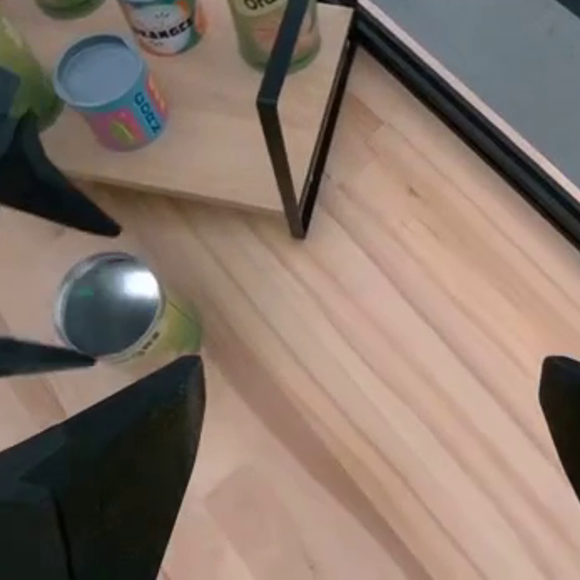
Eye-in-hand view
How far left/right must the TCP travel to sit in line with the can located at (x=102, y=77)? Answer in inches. 6.8 inches left
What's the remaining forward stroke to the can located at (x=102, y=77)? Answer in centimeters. 31.7 centimeters
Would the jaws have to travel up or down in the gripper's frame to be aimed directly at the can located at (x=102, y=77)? up
